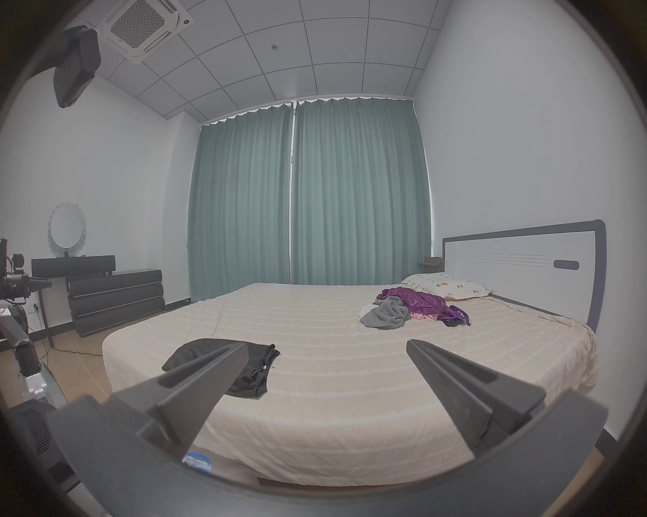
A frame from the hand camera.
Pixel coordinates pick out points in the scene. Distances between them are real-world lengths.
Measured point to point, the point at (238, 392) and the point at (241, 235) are 2.06 m apart.
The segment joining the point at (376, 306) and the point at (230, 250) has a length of 1.98 m.
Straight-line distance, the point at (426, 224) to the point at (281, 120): 2.34 m.
